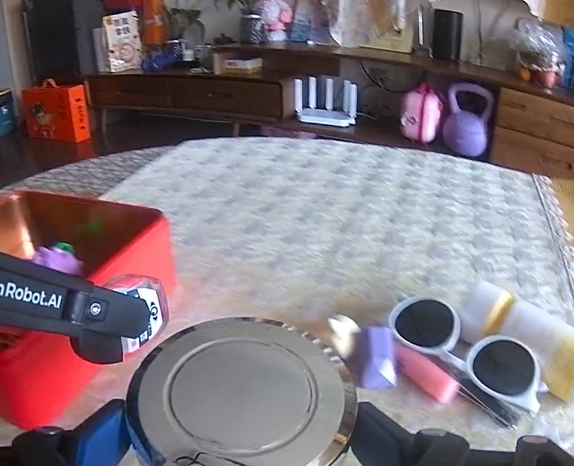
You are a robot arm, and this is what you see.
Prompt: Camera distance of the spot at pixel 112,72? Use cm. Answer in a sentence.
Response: The distance from the camera to the spot at pixel 112,72 is 218.2 cm.

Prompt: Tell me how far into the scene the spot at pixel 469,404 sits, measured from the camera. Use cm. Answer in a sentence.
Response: Seen from the camera, the spot at pixel 469,404 lies at a depth of 26.3 cm.

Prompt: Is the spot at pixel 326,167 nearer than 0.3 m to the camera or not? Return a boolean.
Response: False

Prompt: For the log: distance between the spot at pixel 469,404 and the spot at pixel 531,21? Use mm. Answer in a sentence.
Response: The 3D distance between the spot at pixel 469,404 and the spot at pixel 531,21 comes to 1749 mm.

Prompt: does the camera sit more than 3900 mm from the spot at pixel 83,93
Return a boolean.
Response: False

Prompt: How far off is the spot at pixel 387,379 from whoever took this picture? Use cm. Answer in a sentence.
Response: Measured from the camera, the spot at pixel 387,379 is 27.3 cm away.

